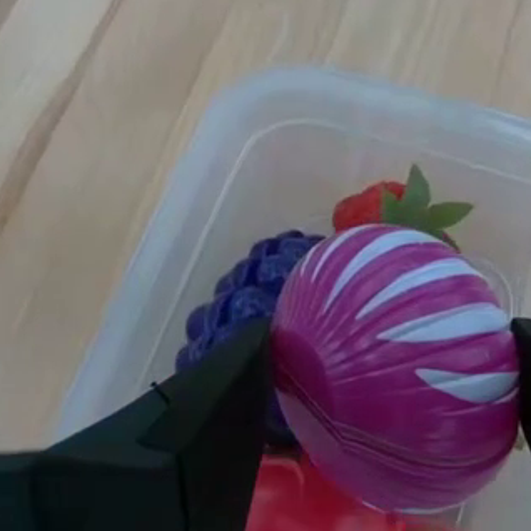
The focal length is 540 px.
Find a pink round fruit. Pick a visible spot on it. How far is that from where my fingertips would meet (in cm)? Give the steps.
Where the fingertips would meet: at (388, 342), depth ≈ 10.9 cm
Pink round fruit: at (393, 339), depth ≈ 8.7 cm
Forward = object depth - fingertip depth = 8.7 - 10.9 = -2.2 cm
Right of the fingertips ≈ -0.1 cm
Down from the fingertips ≈ -0.4 cm
Distance = sqrt(forward^2 + right^2 + down^2) = sqrt((-2.2)^2 + (-0.1)^2 + (-0.4)^2) = 2.2 cm
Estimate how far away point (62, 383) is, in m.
0.182
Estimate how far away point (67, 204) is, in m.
0.203
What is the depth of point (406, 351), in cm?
8.6
